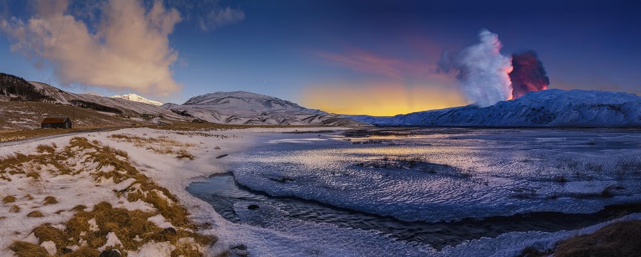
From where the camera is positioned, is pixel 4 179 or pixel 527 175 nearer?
pixel 4 179

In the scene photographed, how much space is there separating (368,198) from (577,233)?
7.68 m

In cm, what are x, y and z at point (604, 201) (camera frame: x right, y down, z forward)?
(1325, 341, 1310)

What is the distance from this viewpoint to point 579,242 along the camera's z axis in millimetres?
6762

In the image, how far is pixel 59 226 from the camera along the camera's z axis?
7.93 meters

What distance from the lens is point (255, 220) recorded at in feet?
36.3

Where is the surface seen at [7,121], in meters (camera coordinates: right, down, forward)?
(-81.94, -1.85, 73.56)

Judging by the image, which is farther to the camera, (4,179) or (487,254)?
(4,179)

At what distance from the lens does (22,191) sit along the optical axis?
424 inches

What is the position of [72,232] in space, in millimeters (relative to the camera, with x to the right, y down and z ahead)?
(-6761, 2844, 7652)

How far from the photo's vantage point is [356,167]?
2236 cm

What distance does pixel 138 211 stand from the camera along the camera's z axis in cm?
984

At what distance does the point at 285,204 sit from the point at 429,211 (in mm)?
6534

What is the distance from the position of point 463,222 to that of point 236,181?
13030 millimetres

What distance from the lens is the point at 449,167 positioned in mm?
22406

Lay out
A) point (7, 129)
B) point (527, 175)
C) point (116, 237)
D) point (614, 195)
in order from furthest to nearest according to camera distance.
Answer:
point (7, 129) → point (527, 175) → point (614, 195) → point (116, 237)

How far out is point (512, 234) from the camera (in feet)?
31.6

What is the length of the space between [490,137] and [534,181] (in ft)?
183

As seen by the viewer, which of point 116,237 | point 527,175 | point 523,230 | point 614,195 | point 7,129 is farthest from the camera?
point 7,129

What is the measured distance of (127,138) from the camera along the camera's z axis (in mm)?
34812

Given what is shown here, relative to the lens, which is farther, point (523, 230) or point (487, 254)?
point (523, 230)

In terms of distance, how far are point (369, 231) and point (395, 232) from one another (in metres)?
0.93

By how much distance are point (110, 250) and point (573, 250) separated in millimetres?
10888
